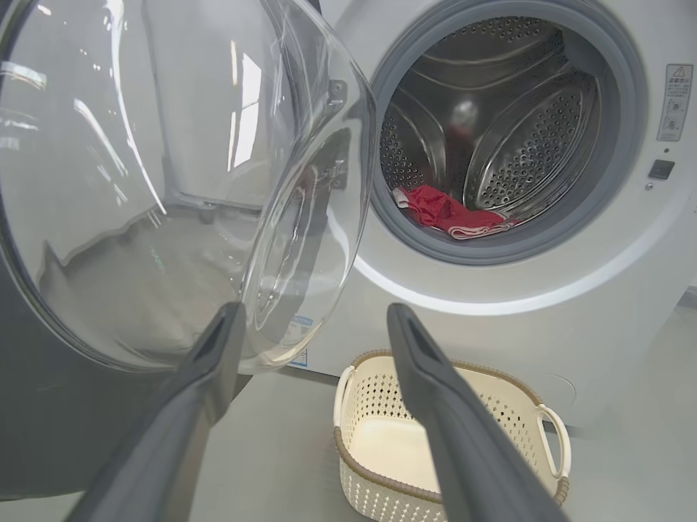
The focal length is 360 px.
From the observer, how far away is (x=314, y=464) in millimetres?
522

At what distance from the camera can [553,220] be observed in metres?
0.48

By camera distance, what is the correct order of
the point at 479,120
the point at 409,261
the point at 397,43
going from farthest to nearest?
the point at 479,120 > the point at 409,261 > the point at 397,43

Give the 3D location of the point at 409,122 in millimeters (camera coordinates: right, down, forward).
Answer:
(131, -300, 793)

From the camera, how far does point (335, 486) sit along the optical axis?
49.6cm

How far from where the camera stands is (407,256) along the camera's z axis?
1.744 feet

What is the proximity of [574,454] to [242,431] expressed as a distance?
1.826 ft

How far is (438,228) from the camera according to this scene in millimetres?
582

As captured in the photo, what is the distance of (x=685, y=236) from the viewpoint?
1.422 ft

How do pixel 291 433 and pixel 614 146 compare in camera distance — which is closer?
pixel 614 146

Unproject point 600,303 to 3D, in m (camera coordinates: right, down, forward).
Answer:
(0.341, 0.058, 0.490)

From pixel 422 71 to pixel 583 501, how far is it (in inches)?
30.99

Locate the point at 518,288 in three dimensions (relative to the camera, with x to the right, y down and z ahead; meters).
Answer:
(0.242, 0.040, 0.518)

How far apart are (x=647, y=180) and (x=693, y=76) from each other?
11.2 centimetres

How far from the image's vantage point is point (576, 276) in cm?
49.6

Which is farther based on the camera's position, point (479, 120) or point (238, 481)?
point (479, 120)

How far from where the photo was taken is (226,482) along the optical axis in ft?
1.57

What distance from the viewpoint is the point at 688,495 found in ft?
1.78

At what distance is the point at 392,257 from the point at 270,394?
13.35 inches

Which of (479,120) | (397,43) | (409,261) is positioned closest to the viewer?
(397,43)

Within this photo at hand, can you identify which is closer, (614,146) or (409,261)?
(614,146)

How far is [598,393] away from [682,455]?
0.24 meters

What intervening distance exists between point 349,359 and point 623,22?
0.56 m
